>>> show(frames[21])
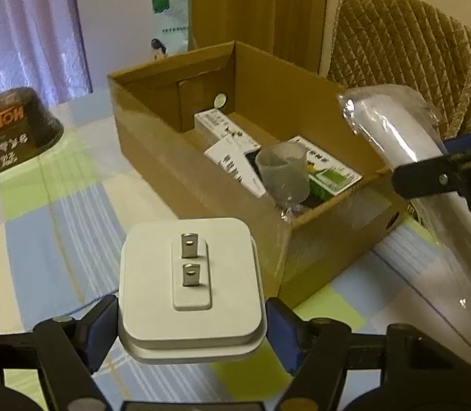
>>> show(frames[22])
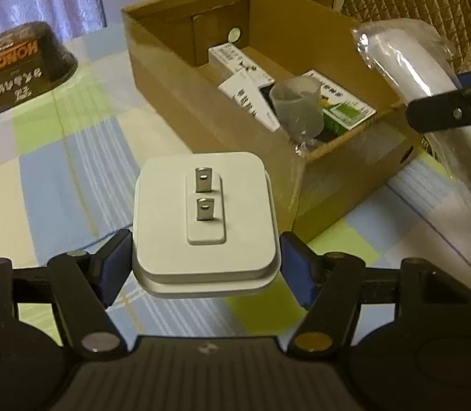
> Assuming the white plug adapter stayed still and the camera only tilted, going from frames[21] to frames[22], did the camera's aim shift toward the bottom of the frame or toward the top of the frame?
toward the bottom of the frame
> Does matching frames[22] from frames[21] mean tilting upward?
no
